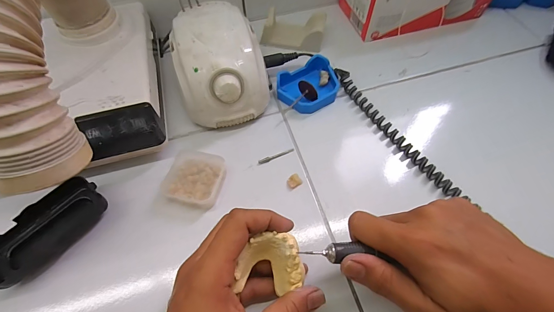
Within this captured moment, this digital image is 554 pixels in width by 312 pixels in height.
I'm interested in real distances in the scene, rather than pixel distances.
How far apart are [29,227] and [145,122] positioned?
0.154 metres

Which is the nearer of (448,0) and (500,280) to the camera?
(500,280)

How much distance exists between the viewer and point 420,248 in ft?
0.644

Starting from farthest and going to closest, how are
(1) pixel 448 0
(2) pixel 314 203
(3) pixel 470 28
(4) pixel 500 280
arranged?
(3) pixel 470 28 → (1) pixel 448 0 → (2) pixel 314 203 → (4) pixel 500 280

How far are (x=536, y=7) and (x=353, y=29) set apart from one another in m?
0.301

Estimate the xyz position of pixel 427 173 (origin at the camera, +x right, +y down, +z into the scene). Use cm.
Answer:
(16.2, 1.9, 31.0)

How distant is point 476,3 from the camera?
0.426 metres

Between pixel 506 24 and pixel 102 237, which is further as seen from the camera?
pixel 506 24

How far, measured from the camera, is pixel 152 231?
0.328 m

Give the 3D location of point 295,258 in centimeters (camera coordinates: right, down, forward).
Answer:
(1.5, 8.2, 23.2)

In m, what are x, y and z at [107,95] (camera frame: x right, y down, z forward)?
(-0.174, -0.062, 0.296)

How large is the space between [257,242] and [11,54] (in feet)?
0.657

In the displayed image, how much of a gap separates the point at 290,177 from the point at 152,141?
0.151 meters

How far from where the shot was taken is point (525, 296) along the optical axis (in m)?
0.180

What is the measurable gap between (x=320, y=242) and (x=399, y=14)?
1.026 ft

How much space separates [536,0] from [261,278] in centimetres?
59.4

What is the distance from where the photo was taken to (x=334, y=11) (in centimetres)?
47.8

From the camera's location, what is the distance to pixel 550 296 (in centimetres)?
18.0

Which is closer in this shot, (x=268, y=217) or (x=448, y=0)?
(x=268, y=217)

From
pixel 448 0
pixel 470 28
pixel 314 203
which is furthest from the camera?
pixel 470 28

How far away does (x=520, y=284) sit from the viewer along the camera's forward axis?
183 millimetres

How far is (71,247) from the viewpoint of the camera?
287 mm

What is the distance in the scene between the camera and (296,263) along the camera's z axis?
23.2cm
